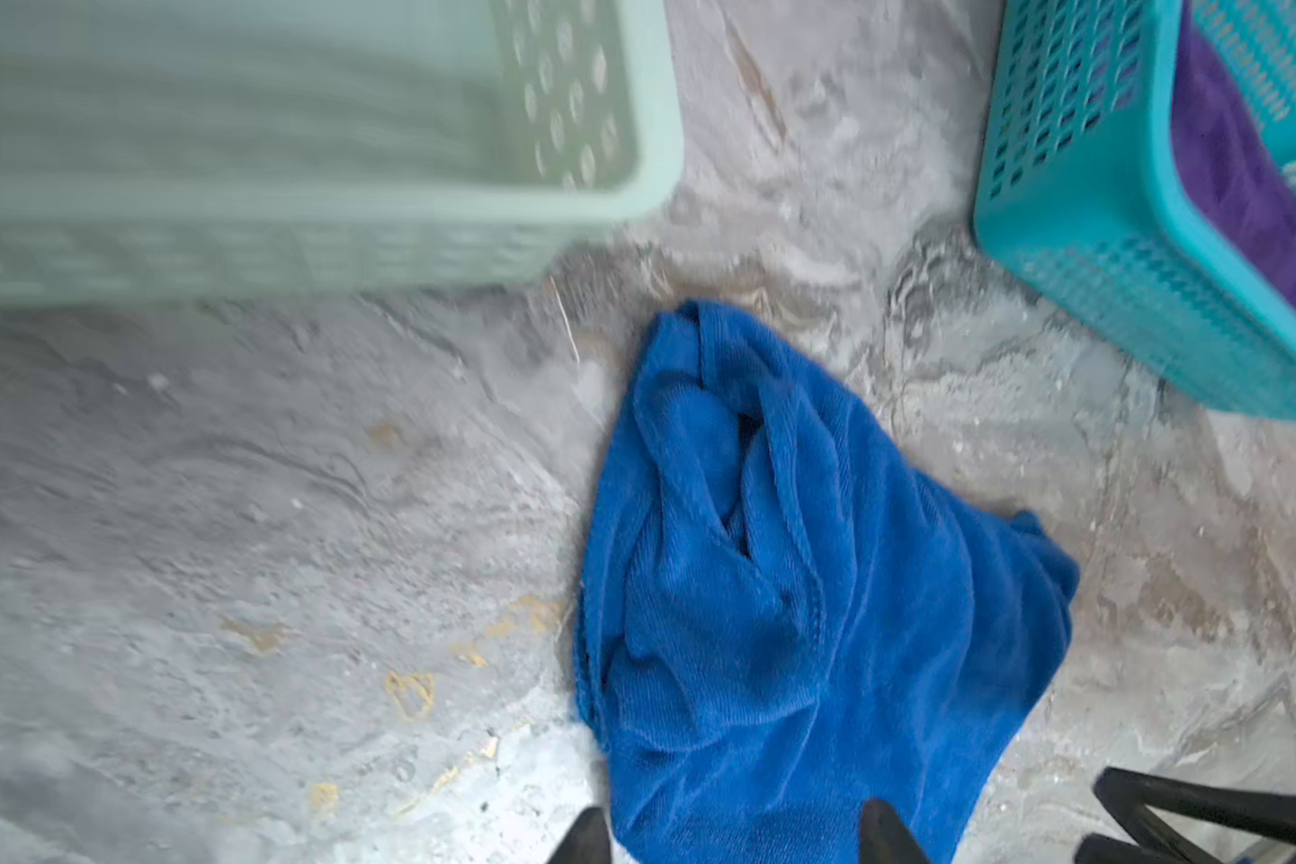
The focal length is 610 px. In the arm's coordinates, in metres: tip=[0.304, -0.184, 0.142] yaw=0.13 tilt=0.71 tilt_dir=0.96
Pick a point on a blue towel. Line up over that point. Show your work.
Blue towel: pixel (785, 591)
Spot straight below the gripper: (533, 667)
Gap right in the image: about 0.086 m
Gap up in the image: about 0.022 m
Image right, in the arm's axes = (cos(yaw), sin(yaw)) = (cos(0.13), sin(0.13)) = (0.992, 0.130)
Image up, in the arm's axes = (-sin(yaw), cos(yaw)) = (-0.130, 0.992)
Move = gap right * image right + gap up * image up = 0.086 * (0.992, 0.130) + 0.022 * (-0.130, 0.992) = (0.082, 0.033) m
New position = tip + move = (0.304, -0.184) + (0.082, 0.033) = (0.386, -0.151) m
Length of the move = sqrt(0.082^2 + 0.033^2) = 0.088 m
Lined up before the move (within 0.02 m)? 0.088 >= 0.02, so no
